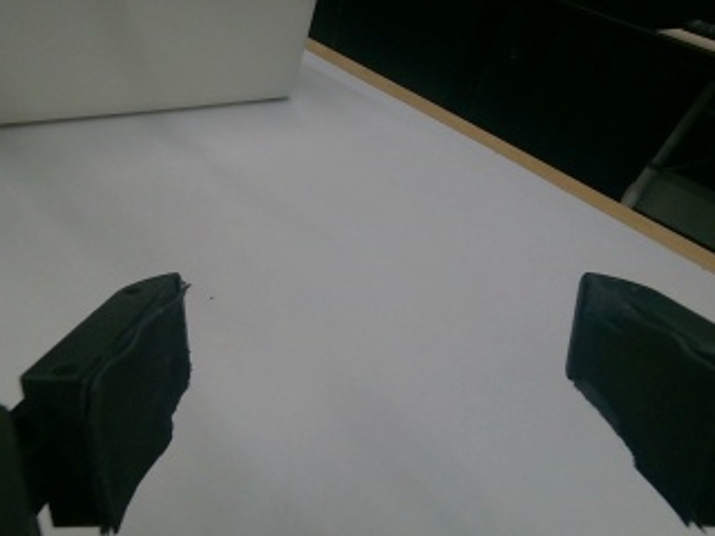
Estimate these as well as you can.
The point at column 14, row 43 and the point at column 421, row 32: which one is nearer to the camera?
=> the point at column 14, row 43
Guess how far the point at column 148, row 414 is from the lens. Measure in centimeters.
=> 7.6cm
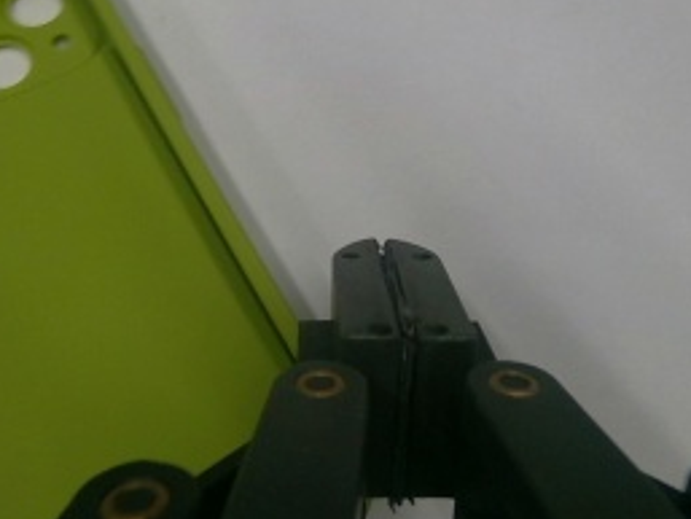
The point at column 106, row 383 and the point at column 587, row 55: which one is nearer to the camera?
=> the point at column 106, row 383
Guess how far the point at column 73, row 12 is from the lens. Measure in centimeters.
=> 13.8cm
